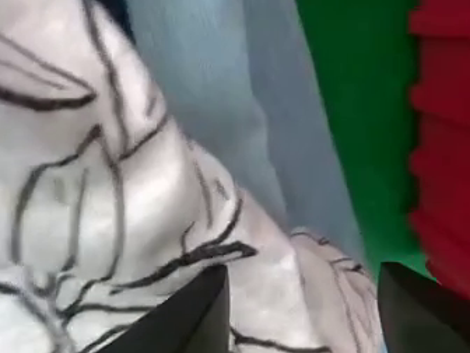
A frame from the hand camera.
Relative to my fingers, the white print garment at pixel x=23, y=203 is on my left.
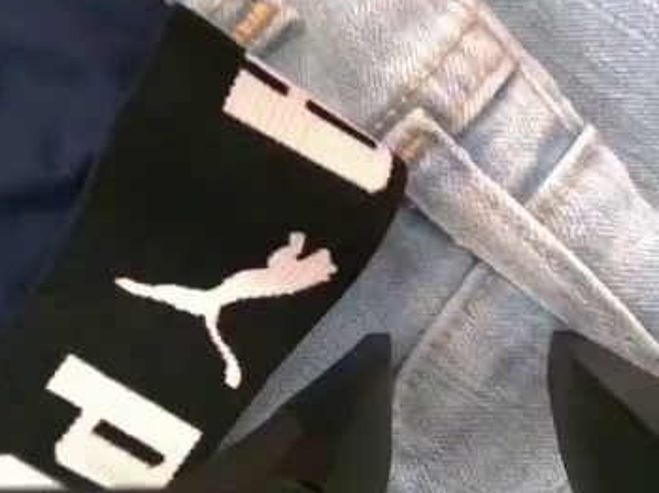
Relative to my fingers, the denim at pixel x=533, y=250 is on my right.
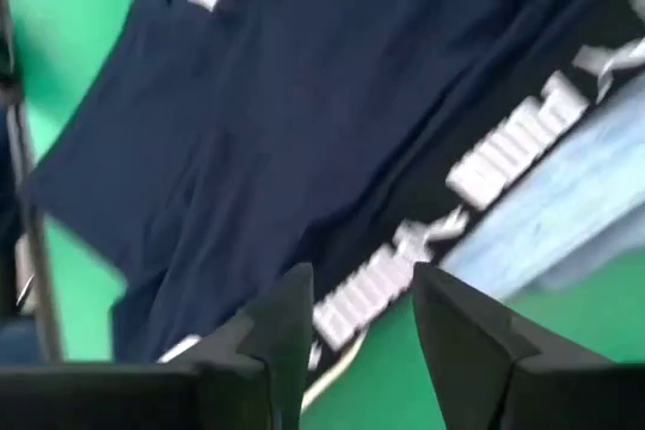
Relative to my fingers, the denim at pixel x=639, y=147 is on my right.
